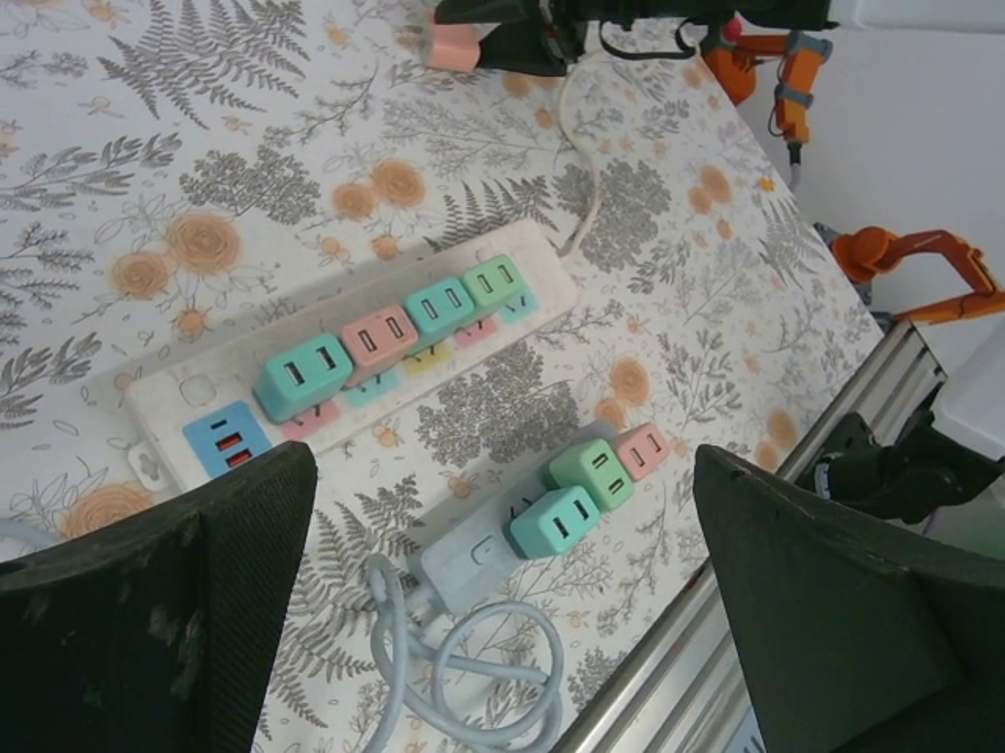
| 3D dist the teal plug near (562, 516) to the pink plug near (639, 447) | 7 cm |
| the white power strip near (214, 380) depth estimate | 32 cm |
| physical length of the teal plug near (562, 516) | 6 cm |
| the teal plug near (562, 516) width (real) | 3 cm |
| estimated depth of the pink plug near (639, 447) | 38 cm |
